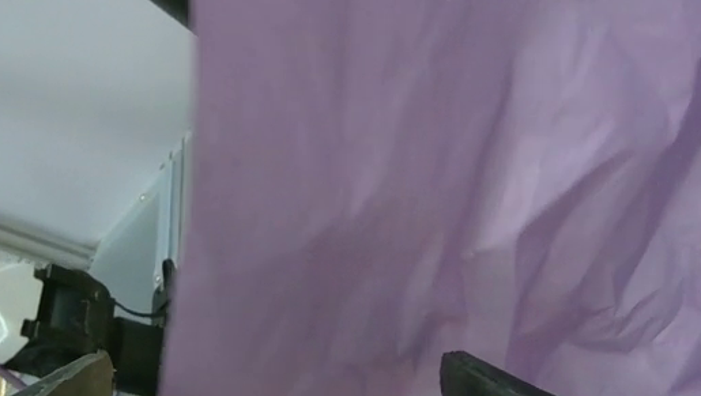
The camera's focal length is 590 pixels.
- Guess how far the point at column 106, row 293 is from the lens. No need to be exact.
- 0.47 m
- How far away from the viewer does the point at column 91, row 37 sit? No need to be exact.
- 0.58 m
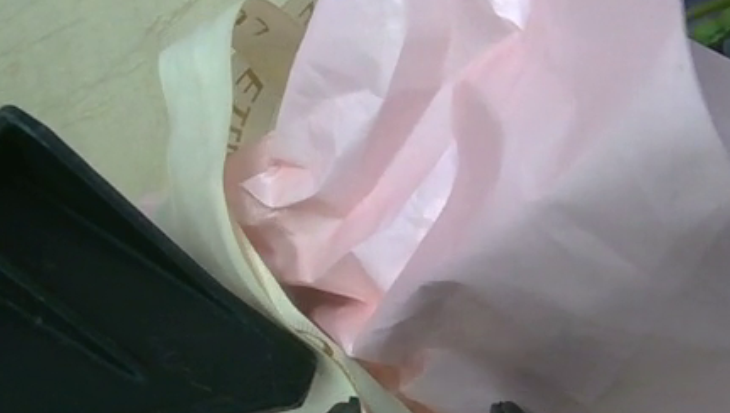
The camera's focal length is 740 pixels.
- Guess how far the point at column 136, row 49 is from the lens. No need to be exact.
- 0.31 m
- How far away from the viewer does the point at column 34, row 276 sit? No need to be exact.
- 0.14 m
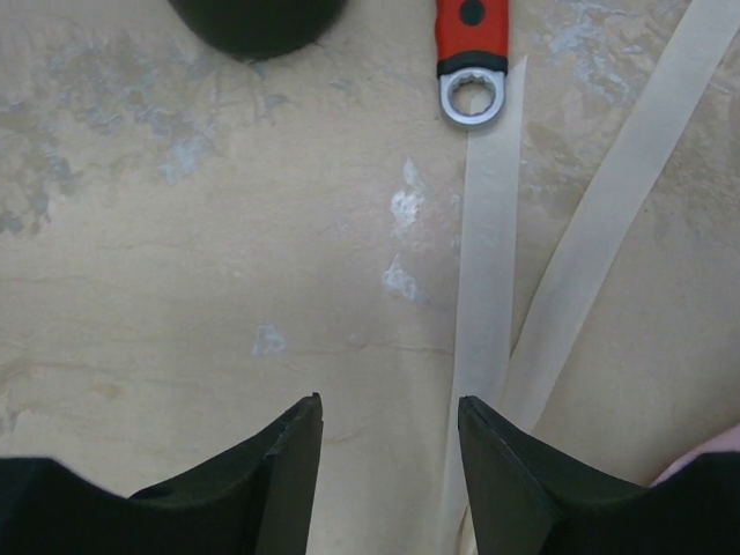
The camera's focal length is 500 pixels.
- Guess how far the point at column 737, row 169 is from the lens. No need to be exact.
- 0.22 m
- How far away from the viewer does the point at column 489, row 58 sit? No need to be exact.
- 0.23 m
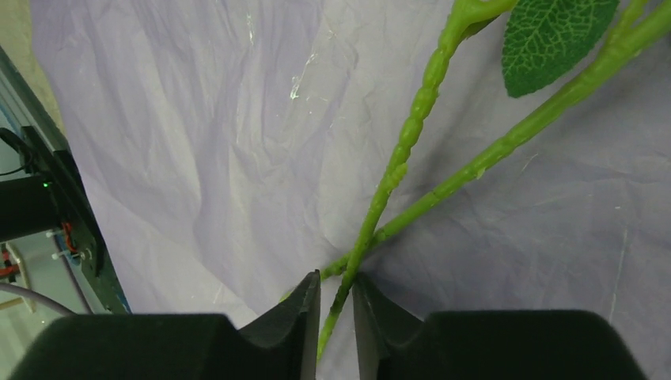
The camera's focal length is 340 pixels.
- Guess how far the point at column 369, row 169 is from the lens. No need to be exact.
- 0.13 m
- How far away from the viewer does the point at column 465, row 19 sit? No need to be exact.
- 0.08 m
